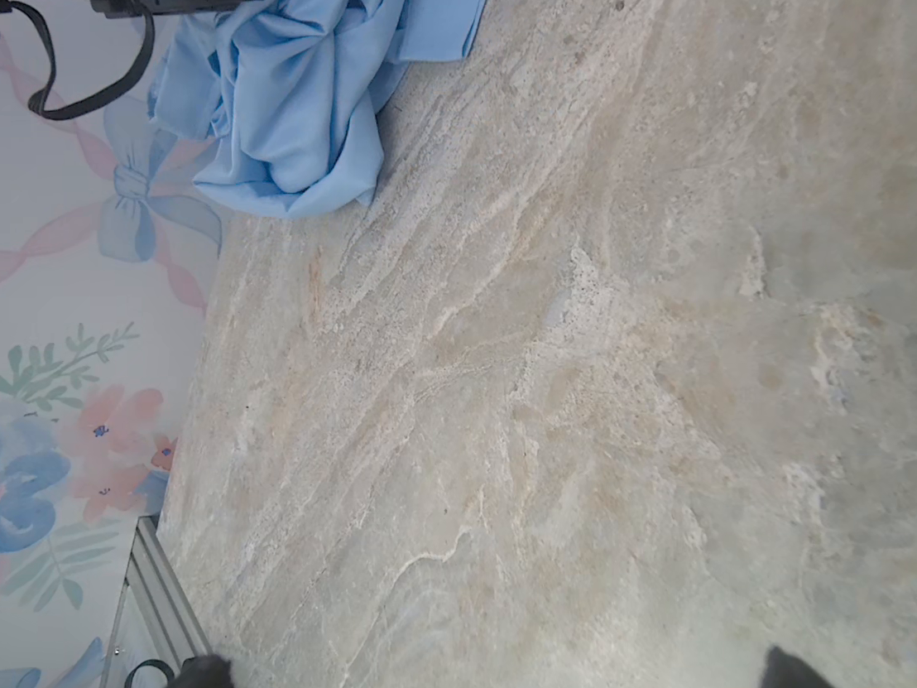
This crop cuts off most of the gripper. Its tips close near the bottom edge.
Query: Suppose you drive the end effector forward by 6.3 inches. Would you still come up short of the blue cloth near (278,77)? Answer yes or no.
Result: yes
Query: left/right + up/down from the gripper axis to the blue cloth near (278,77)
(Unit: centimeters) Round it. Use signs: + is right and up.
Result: -13, 8
